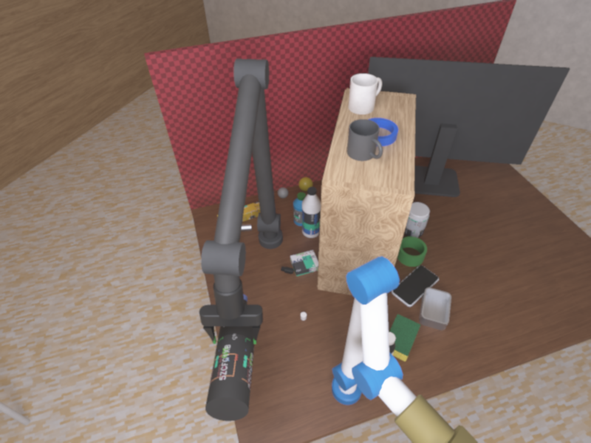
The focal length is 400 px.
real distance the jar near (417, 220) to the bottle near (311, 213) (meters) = 0.36
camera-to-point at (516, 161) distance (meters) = 1.50
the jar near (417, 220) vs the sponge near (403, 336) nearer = sponge
